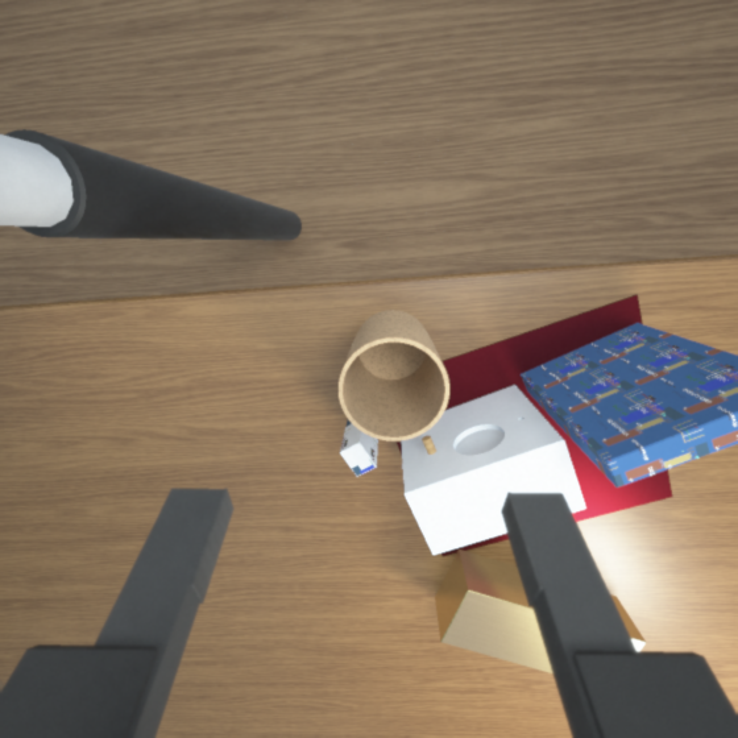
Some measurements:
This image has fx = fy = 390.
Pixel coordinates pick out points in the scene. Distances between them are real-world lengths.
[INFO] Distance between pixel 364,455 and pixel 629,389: 22.0 centimeters
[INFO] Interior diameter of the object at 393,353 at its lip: 7.5 centimeters
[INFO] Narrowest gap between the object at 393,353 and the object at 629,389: 9.7 centimeters
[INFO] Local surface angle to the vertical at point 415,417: 0°
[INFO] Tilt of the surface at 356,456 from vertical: 90°
